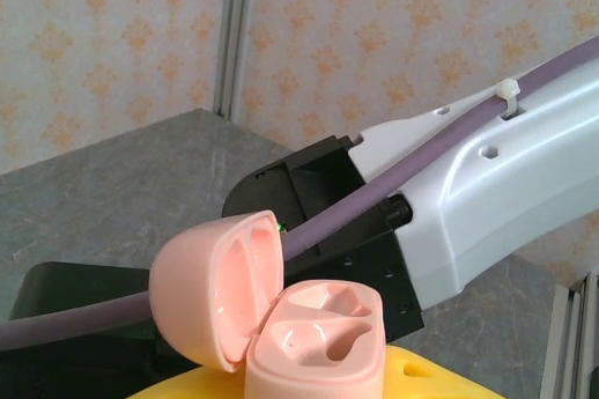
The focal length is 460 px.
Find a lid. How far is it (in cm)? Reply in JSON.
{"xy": [216, 275], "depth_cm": 6.4}
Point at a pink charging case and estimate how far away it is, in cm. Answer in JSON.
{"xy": [309, 339], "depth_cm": 7.5}
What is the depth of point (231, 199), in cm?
19.2
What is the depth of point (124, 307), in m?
0.137
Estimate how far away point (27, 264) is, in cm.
48.7
